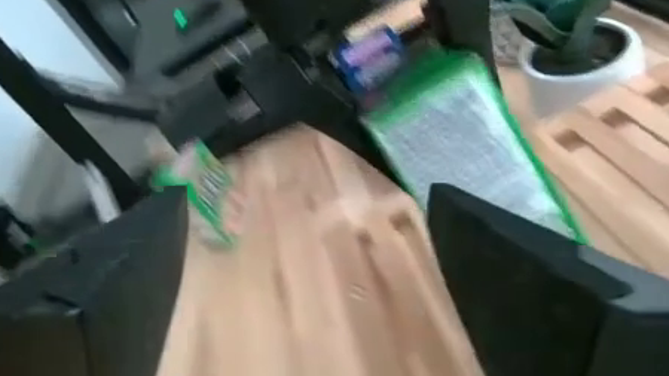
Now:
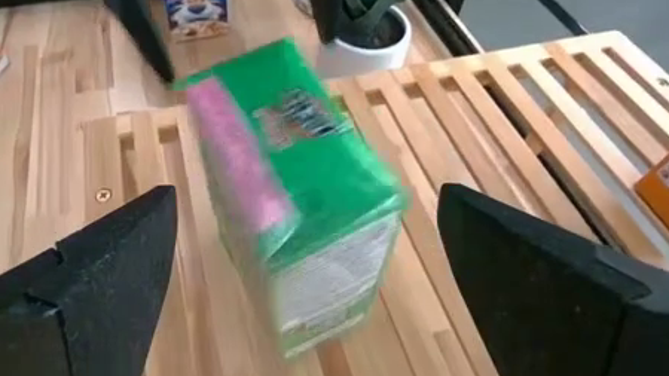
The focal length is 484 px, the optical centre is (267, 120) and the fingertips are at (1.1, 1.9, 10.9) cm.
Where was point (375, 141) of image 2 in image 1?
[637, 167]
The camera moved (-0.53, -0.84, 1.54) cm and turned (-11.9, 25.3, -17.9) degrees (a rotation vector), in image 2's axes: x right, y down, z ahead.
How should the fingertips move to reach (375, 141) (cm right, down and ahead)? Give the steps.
In image 1: (637, 167)
Lens distortion: small, but the point shifts too little to triangulate reliably
Depth by eye ≈ 29.5 cm
Right of the camera = (x − centre x) × depth / focal length = (375 − 267) × 29.5 / 484 = 6.6 cm
Down from the camera = (y − centre y) × depth / focal length = (141 − 120) × 29.5 / 484 = 1.3 cm
From the fingertips = (right, down, depth) − fingertips = (6.6, 1.3, 29.5) − (1.1, 1.9, 10.9) = (5.5, -0.6, 18.6) cm
Would closing now pinch that exact spot? no
